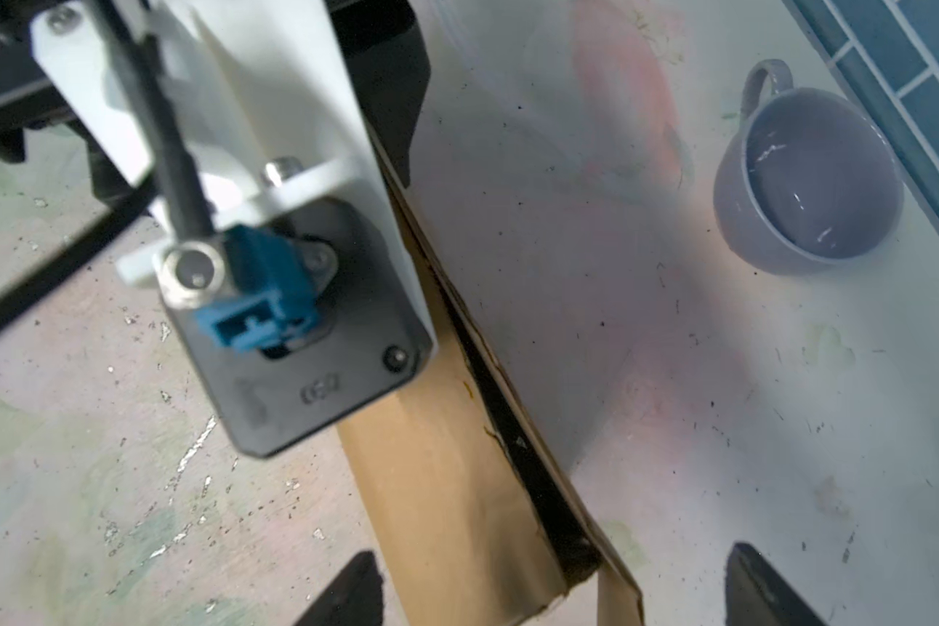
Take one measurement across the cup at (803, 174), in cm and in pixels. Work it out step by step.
Real span ≈ 12.9 cm
Opposite edges: (727, 151), (902, 206)
Span in pixels = √((902 - 727)² + (206 - 151)²) = 183 px
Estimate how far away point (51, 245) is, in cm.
30.9
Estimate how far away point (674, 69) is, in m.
0.43
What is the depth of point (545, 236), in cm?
36.8
